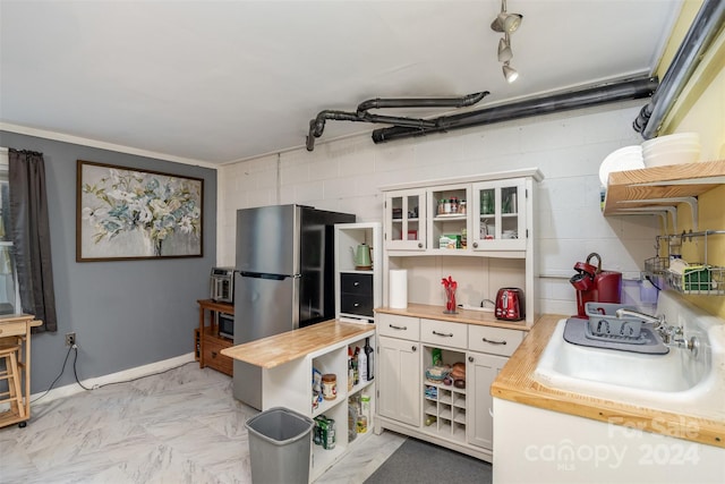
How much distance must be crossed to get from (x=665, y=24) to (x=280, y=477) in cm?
292

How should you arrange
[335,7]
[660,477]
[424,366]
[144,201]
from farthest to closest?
[144,201] > [424,366] > [335,7] > [660,477]

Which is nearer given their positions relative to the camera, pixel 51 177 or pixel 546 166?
pixel 546 166

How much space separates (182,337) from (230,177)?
2.05 meters

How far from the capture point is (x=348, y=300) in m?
2.81

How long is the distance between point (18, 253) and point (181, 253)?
1392 millimetres

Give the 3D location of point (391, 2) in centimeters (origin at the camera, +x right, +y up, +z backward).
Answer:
(13, 105, -150)

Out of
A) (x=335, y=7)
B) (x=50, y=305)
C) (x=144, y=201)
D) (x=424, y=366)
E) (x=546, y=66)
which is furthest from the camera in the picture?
(x=144, y=201)

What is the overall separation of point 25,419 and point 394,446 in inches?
112

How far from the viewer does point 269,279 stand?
285cm

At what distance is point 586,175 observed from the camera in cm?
224

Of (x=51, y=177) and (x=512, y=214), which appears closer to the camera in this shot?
(x=512, y=214)

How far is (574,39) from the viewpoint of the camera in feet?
5.82

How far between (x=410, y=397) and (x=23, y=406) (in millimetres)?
3020

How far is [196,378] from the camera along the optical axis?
3643mm

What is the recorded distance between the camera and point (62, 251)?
127 inches

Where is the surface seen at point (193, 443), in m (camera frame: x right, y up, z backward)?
(-1.22, -1.45, -2.47)

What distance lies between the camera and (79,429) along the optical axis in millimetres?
2654

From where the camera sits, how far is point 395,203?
267 centimetres

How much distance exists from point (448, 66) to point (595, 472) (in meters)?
2.01

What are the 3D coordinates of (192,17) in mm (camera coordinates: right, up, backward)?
(-787, 1036, -1585)

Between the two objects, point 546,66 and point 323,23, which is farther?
point 546,66

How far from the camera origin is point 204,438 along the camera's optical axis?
2.54 meters
